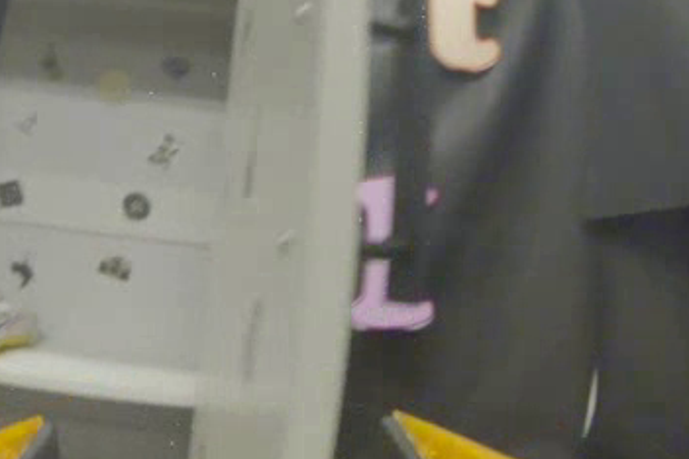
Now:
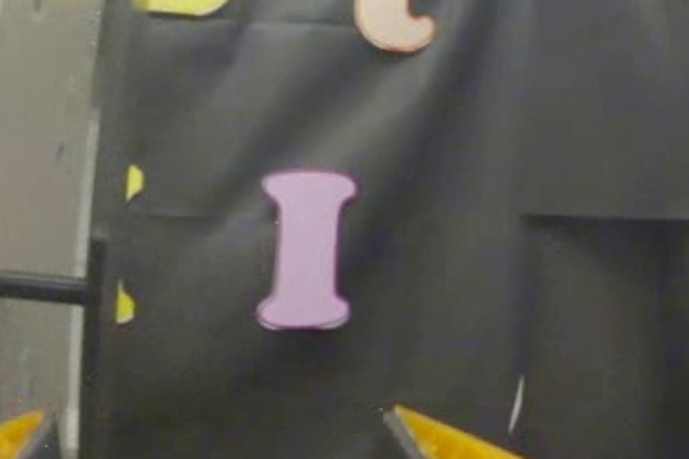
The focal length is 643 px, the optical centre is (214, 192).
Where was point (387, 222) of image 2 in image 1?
[464, 230]
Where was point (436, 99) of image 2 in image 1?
[504, 116]
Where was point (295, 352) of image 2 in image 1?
[383, 351]
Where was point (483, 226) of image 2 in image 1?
[552, 233]
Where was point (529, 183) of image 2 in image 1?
[591, 191]
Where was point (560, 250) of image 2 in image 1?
[624, 251]
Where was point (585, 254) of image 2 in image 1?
[649, 252]
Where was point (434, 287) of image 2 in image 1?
[509, 292]
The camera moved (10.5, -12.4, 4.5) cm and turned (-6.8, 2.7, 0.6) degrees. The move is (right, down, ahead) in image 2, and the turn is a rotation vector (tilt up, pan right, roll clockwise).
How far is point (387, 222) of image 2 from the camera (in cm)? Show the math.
Same point in image 1: (464, 230)
Lens distortion: too large to triangulate
Estimated depth: about 112.9 cm
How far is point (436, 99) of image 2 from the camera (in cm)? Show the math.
Same point in image 1: (504, 116)
Lens distortion: too large to triangulate
Estimated depth: about 112.7 cm
